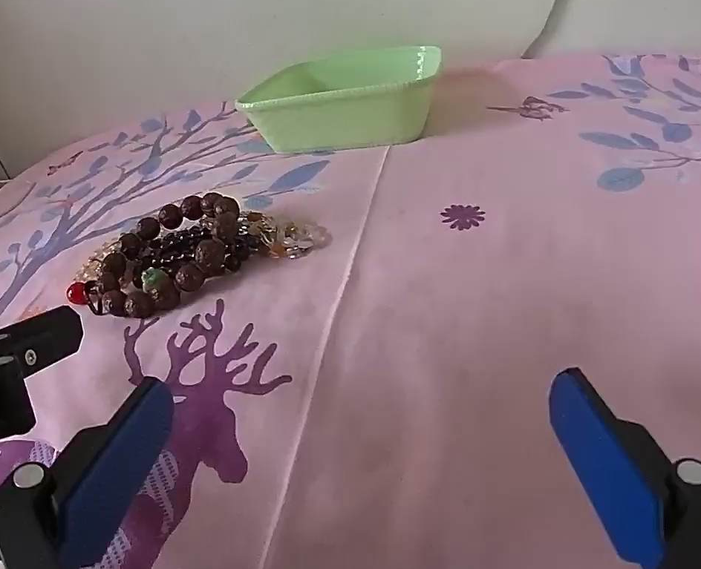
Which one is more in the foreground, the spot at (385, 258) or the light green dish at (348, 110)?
The spot at (385, 258)
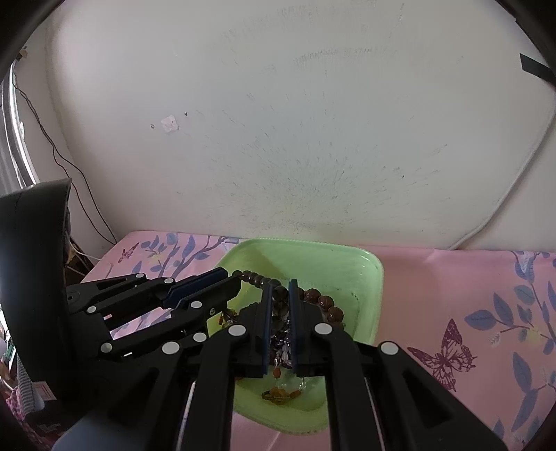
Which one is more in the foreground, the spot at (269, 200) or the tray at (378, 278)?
The tray at (378, 278)
